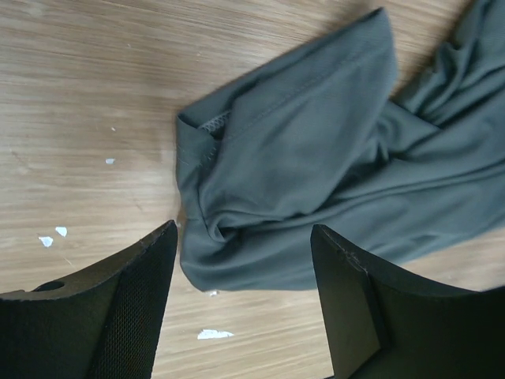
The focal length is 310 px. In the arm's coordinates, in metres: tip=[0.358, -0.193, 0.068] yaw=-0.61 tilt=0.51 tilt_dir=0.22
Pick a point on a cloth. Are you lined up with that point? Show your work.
Cloth: at (302, 144)
Going straight down, the gripper lands at: (219, 185)
Gap right in the picture ≈ 0.052 m
Gap up in the picture ≈ 0.022 m
Picture right, in the arm's axes = (cos(yaw), sin(yaw)) = (cos(-0.61), sin(-0.61)) = (0.820, -0.573)
Picture up, in the arm's axes = (-sin(yaw), cos(yaw)) = (0.573, 0.820)
Move = gap right × picture right + gap up × picture up = 0.052 × (0.820, -0.573) + 0.022 × (0.573, 0.820) = (0.055, -0.012) m
Goal = tip + move = (0.358, -0.193) + (0.055, -0.012) = (0.413, -0.205) m
Distance to move = √(0.055² + (-0.012)²) = 0.056 m
Lined up (within 0.02 m)? 0.056 ≥ 0.02, so no
